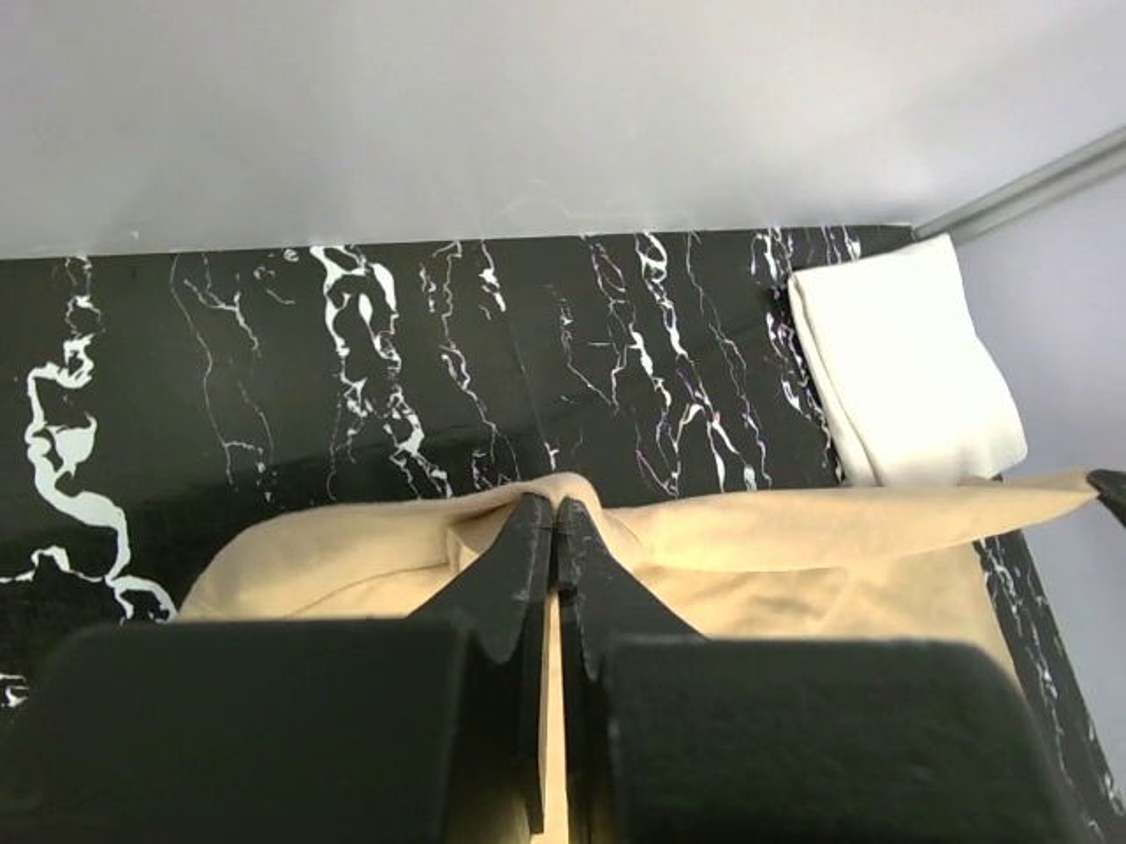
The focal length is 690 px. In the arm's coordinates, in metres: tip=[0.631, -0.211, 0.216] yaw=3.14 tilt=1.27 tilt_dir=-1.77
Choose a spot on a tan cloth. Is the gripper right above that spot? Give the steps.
Tan cloth: at (870, 589)
Where the gripper would land: (319, 595)
Error right in the picture ≈ 0.389 m
Error up in the picture ≈ 0.029 m
Picture right, in the arm's axes = (cos(yaw), sin(yaw)) = (cos(3.14), sin(3.14)) = (-1.000, 0.002)
Picture up, in the arm's axes = (-sin(yaw), cos(yaw)) = (-0.002, -1.000)
Move = error right × picture right + error up × picture up = 0.389 × (-1.000, 0.002) + 0.029 × (-0.002, -1.000) = (-0.389, -0.028) m
New position = tip + move = (0.631, -0.211) + (-0.389, -0.028) = (0.242, -0.239) m
Distance to move = √((-0.389)² + (-0.028)²) = 0.390 m
Lined up (within 0.02 m)? 0.390 ≥ 0.02, so no
